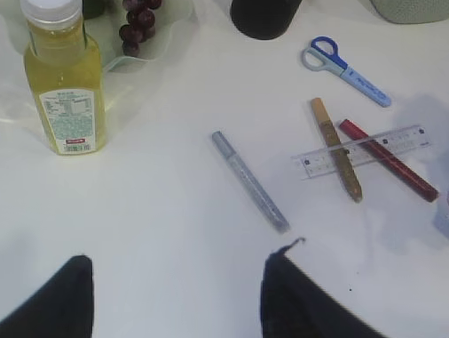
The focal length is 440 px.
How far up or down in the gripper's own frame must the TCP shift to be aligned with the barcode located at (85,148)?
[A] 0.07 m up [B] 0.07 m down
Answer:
B
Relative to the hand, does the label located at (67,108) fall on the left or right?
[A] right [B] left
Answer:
B
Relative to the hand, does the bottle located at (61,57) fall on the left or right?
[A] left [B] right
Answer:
A
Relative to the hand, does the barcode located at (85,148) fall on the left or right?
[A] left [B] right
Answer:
A
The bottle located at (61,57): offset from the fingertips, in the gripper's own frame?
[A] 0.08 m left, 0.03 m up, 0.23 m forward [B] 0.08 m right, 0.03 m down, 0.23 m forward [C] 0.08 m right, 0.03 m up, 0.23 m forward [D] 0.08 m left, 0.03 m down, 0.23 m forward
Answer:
A
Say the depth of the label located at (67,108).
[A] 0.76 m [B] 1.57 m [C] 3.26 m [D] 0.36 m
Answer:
D
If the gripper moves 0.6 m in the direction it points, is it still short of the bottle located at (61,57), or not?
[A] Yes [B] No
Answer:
B
